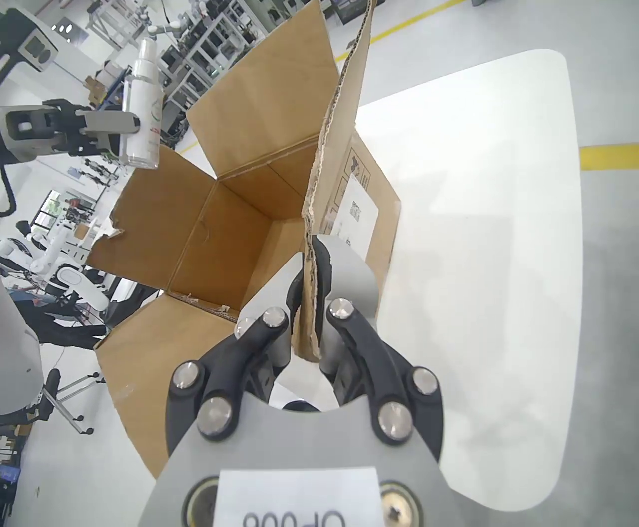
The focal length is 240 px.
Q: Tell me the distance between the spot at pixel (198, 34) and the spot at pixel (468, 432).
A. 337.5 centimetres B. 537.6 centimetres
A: B
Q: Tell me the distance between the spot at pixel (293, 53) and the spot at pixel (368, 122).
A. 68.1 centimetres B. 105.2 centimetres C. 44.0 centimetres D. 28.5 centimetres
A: D
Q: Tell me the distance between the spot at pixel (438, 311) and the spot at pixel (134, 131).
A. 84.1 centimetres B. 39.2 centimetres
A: B
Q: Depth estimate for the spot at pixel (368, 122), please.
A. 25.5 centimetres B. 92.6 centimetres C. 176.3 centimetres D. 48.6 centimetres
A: D
